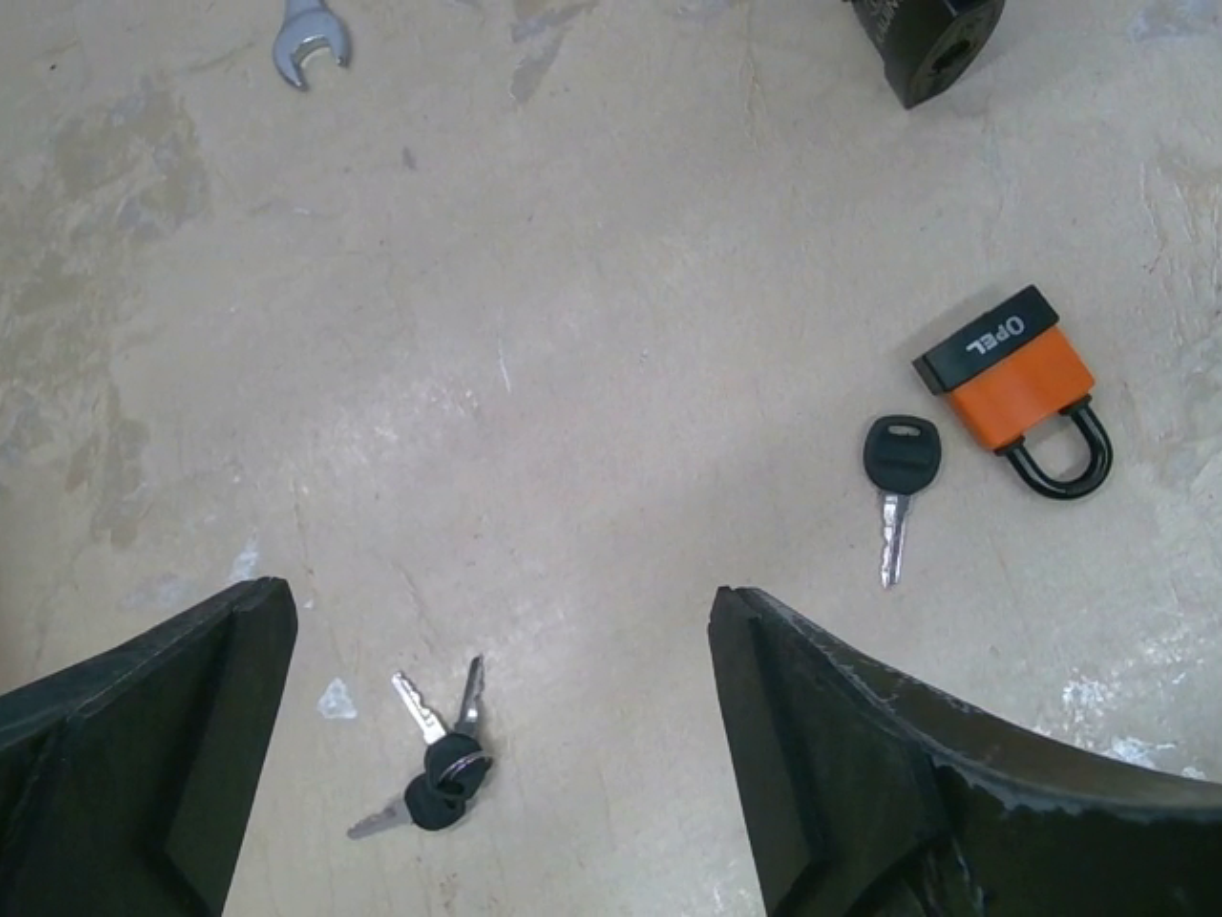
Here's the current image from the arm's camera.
Q: To drag the padlock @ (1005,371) away from the centre of the photo, which way should it be pulled, right or left?
A: right
Q: Is the pixel column number of the padlock higher than that of the image's centre column?
A: yes
